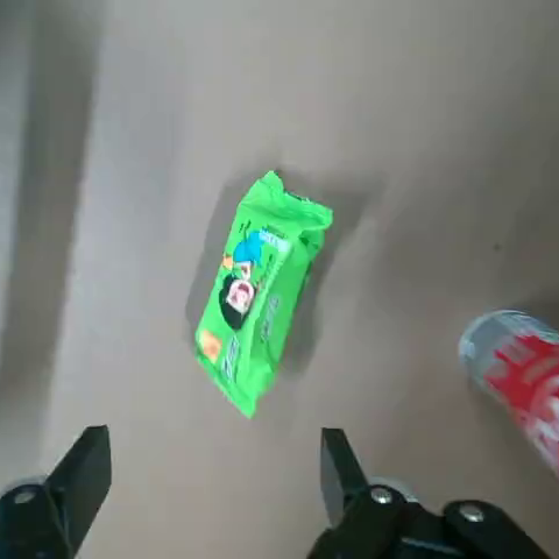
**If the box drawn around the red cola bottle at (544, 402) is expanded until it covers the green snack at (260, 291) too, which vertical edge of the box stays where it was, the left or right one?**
right

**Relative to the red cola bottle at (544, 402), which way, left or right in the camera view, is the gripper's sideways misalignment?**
left

